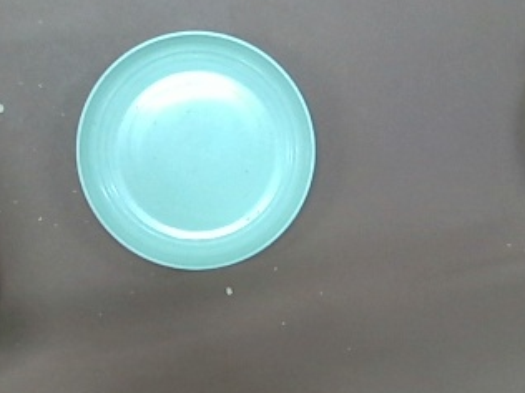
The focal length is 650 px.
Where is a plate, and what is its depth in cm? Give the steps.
Location: (196, 146)
Endpoints: (77, 150), (314, 150)
Size in the image = 314 - 77 = 237 px
Real size: about 19.9 cm
Depth = focal length * real size / size in the image = 650 * 19.9 / 237 = 54.6 cm
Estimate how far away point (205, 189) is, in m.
0.56
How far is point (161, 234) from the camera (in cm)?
56.0
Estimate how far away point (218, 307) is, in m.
0.58
